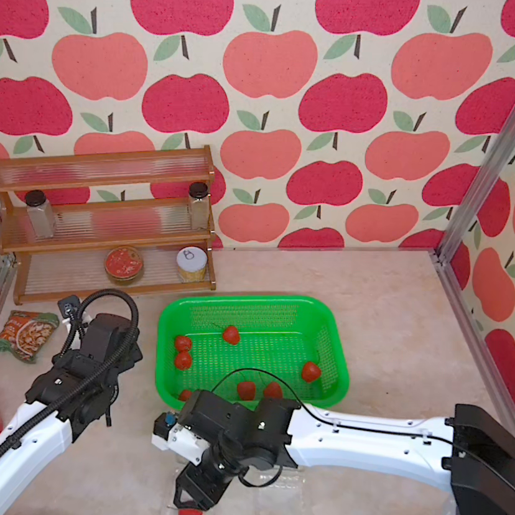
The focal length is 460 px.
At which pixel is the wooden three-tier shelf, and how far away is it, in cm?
(106, 222), 118.4 cm
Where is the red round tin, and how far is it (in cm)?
(122, 265), 114.0 cm
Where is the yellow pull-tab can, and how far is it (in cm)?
(192, 262), 112.5 cm
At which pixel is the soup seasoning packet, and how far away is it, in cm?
(25, 334), 104.2 cm
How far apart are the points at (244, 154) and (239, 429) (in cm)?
67.9
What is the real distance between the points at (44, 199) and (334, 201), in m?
0.70
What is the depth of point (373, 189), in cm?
113.2
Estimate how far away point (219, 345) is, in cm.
104.3
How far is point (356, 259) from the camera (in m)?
1.23
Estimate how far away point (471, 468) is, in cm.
43.1
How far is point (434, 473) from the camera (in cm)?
45.2
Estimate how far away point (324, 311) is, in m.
1.00
